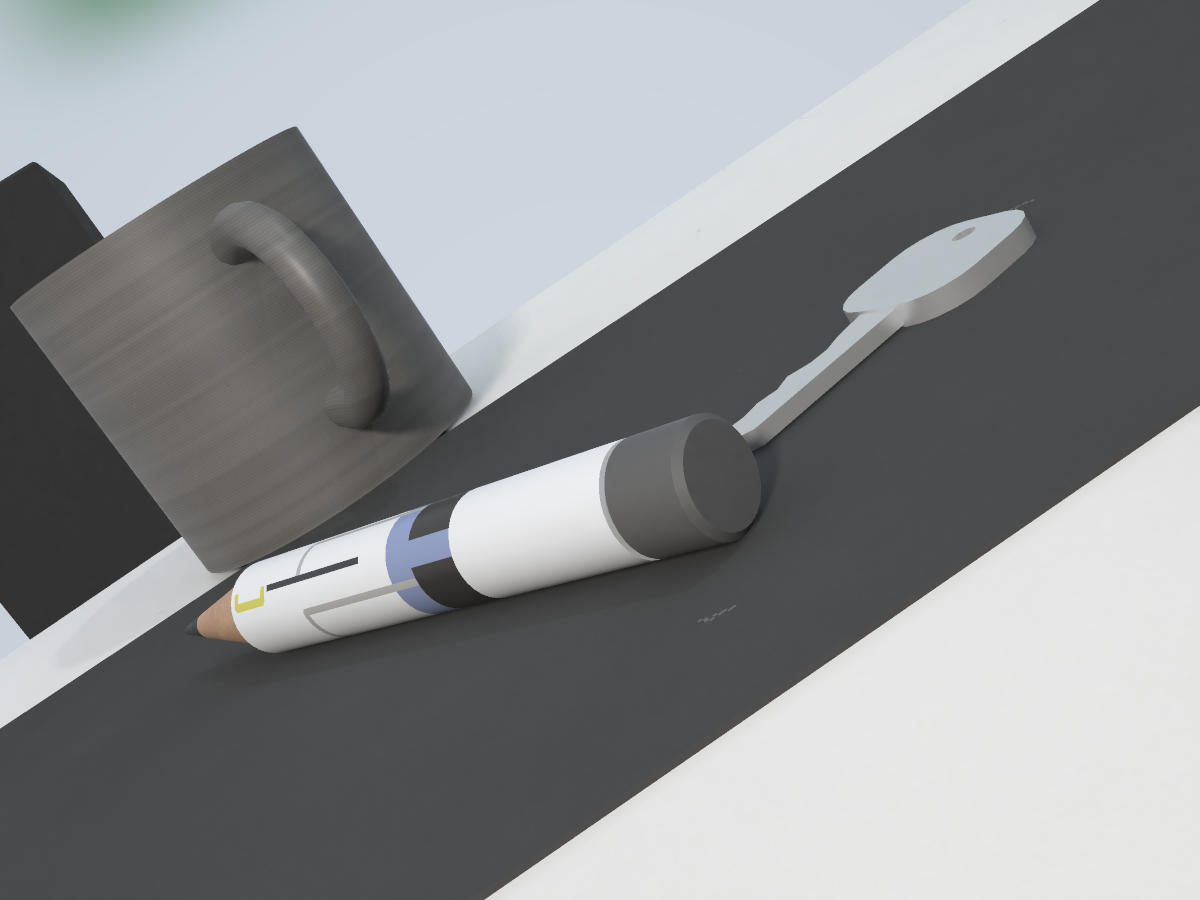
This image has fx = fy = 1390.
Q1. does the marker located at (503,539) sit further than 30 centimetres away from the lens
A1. Nope

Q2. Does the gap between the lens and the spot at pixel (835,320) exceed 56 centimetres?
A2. Nope

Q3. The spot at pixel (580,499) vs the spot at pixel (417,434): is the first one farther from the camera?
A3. Nope

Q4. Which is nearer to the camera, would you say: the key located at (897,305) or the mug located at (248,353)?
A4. The key

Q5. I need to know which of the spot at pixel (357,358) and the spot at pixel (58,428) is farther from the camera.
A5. The spot at pixel (58,428)

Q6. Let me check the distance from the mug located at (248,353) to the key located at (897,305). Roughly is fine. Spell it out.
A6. Sixteen centimetres

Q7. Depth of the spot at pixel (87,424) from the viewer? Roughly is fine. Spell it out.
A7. One hundred eighty-seven centimetres

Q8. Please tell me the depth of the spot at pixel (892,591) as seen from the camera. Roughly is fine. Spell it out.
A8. Fourteen centimetres

